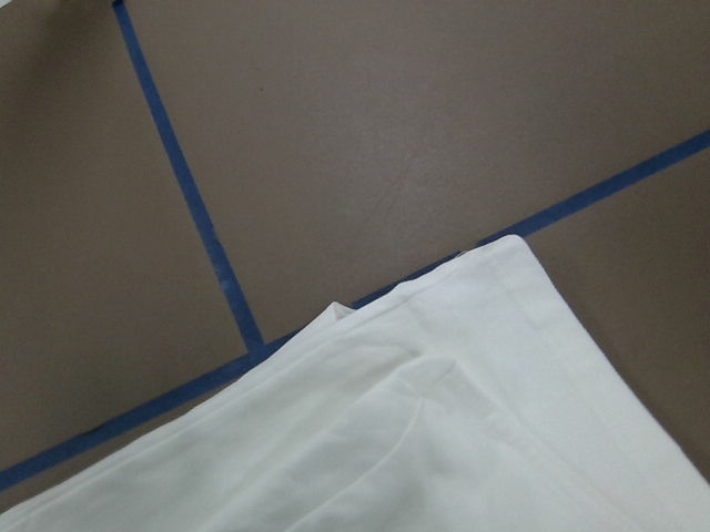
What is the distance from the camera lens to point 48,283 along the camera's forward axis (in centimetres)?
31.1

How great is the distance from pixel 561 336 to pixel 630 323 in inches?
1.42

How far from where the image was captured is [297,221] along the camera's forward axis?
1.024 feet

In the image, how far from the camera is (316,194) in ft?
1.048

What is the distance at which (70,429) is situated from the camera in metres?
0.268

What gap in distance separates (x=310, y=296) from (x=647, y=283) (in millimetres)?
180

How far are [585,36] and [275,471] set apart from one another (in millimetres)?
342

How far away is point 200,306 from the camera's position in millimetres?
293

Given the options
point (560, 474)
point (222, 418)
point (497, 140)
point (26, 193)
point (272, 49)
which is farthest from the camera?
point (272, 49)

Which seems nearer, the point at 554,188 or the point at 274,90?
the point at 554,188

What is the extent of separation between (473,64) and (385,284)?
0.176 metres

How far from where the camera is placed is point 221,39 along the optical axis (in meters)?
0.395

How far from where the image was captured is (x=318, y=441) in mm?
250

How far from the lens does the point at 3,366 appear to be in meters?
0.288

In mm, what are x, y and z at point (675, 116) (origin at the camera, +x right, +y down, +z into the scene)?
(197, -91, 315)

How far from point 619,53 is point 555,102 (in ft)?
0.203

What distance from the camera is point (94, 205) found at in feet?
1.097

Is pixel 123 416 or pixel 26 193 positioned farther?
pixel 26 193

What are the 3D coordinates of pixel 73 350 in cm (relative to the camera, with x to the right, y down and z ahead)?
(-15.9, 4.9, 28.8)

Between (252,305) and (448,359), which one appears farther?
(252,305)

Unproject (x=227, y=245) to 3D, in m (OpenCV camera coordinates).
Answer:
(-0.078, -0.011, 0.310)

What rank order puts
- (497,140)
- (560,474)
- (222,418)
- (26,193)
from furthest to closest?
(26,193) > (497,140) > (222,418) > (560,474)

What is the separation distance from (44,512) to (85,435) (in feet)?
0.126
